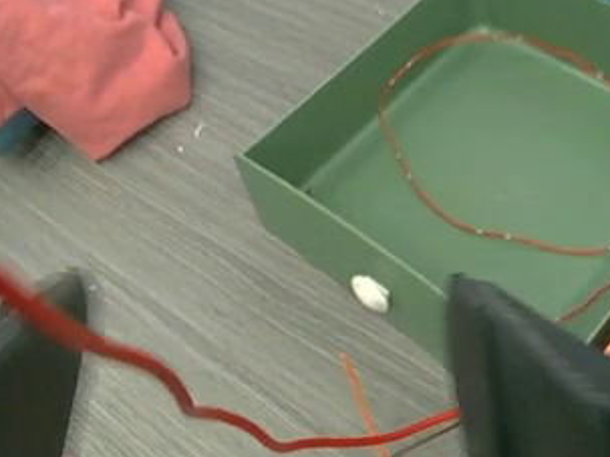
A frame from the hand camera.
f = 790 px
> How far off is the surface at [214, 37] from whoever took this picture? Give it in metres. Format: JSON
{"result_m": 0.531}
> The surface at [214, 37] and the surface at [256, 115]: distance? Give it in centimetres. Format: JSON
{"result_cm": 8.1}
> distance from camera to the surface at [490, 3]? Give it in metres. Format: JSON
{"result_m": 0.472}
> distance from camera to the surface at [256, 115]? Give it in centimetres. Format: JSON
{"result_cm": 48.6}
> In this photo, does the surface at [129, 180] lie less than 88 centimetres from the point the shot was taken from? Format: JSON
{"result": true}
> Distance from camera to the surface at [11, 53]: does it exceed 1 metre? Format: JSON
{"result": false}
